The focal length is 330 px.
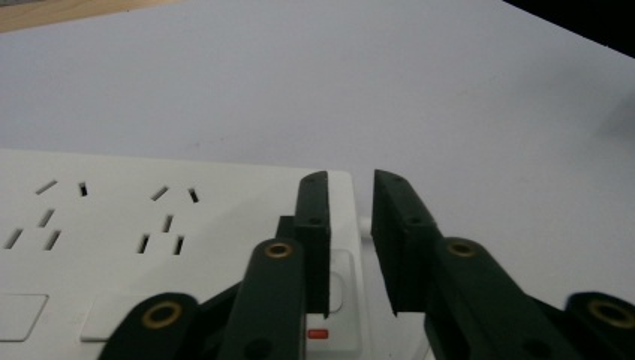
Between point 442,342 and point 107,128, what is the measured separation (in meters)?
0.200

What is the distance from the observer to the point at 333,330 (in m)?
0.107

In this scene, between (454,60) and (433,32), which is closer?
(454,60)

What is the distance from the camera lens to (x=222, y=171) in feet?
0.477

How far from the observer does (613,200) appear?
19.9 cm

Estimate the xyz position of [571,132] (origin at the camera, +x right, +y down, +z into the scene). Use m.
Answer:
(0.188, -0.035, 0.239)

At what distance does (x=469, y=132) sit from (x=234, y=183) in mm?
167

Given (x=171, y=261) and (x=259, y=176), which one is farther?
(x=259, y=176)

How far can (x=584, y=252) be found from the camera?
171 mm

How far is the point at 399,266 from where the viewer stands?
0.255 ft

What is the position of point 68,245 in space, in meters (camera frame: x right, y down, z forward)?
(-0.089, 0.023, 0.115)

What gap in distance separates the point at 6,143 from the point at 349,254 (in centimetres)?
18.9

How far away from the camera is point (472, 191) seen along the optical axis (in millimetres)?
190

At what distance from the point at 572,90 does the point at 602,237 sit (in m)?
0.160

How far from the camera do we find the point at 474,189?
19.1 cm

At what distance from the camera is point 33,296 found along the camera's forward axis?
0.103 m

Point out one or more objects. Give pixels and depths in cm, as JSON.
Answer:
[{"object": "rocker switch", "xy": [339, 282], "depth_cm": 11.9}, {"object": "little red indicator", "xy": [318, 333], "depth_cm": 10.6}]

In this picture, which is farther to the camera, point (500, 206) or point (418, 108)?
point (418, 108)
